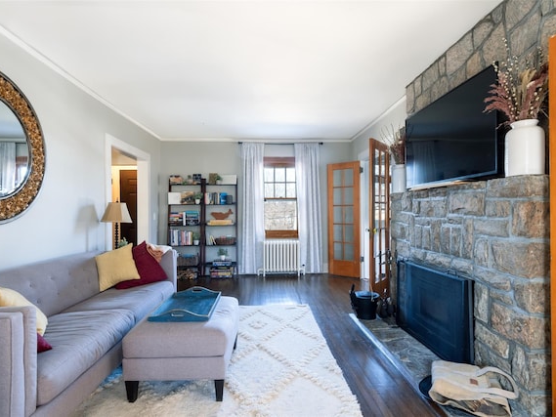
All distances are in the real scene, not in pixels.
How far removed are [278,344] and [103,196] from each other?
276 cm

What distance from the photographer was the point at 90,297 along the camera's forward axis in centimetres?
270

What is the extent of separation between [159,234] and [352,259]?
3.70 m

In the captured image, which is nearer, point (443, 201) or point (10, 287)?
point (10, 287)

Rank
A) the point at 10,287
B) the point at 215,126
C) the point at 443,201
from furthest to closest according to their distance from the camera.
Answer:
1. the point at 215,126
2. the point at 443,201
3. the point at 10,287

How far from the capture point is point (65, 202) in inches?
114

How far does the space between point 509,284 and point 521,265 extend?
16cm

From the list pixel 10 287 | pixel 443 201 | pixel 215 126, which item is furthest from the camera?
pixel 215 126

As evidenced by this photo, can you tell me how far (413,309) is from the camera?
2777 millimetres

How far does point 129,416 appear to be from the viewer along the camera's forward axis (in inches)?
68.6

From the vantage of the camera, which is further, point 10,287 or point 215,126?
point 215,126

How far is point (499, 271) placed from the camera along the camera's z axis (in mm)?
1850

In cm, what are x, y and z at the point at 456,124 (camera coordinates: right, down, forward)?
(135, -64, 224)

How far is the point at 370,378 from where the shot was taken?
2189 millimetres

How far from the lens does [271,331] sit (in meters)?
2.98

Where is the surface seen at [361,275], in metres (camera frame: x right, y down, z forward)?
(1.50, 1.23, 5.31)

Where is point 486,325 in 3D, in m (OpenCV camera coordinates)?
(1.40, 0.79, 1.99)

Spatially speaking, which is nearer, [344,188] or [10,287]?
[10,287]

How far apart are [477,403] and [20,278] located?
314cm

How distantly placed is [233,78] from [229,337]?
250 cm

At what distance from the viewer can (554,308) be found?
5.05 ft

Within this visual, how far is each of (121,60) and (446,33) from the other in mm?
2816

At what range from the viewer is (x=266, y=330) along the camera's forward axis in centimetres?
301
